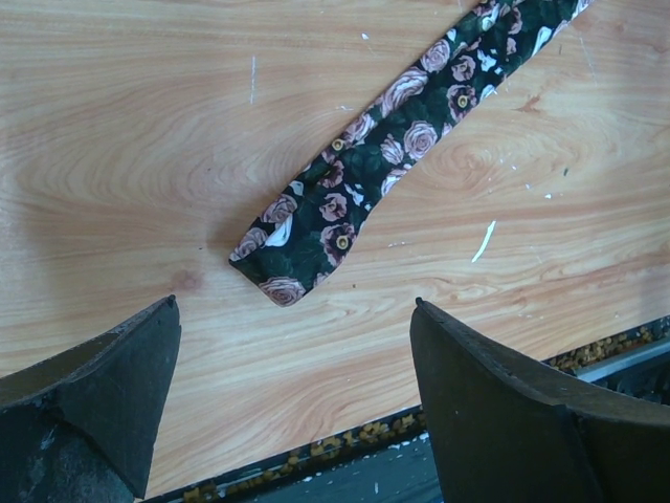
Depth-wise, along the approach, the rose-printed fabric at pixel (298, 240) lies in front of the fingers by 7 cm.
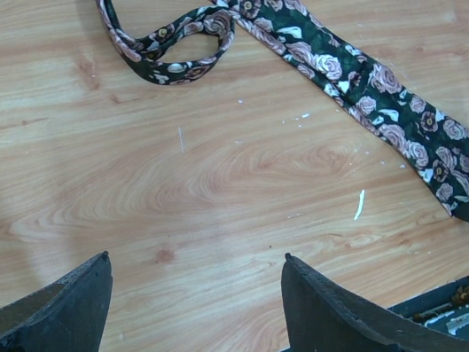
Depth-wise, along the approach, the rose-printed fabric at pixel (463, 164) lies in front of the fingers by 23 cm.
